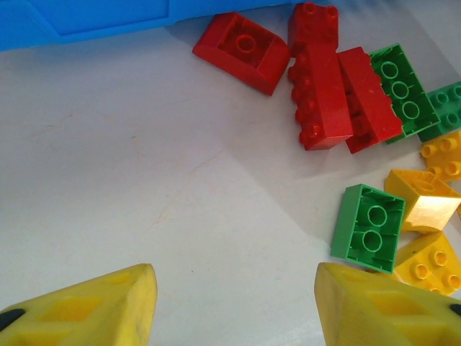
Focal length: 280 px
1. Counting pixel rows from the top of the image, which of the green lego at (367, 231) or the red studded plastic brick at (234, 43) has the higher row index?
The green lego
2. Which word wrongly describes where the red studded plastic brick at (234, 43) is relative to the red lego at (312, 24), right or left?
Right
3. Moving sideways at a steady speed, the green lego at (367, 231) would exit the picture slowest by heading which way, left or right?
Left
4. If detections are sorted by top-left-origin y in ascending order, which comes first, the green lego at (367, 231) or the red lego at (312, 24)?
The red lego
5. To come at the red lego at (312, 24) from its side facing the gripper, should you approach it from its left or right, in the camera's view?
Left
6. Were the wrist camera rolled upside down about its lens axis, would the red studded plastic brick at (234, 43) show up to the left or right of the green lego at (367, 231)?
Right
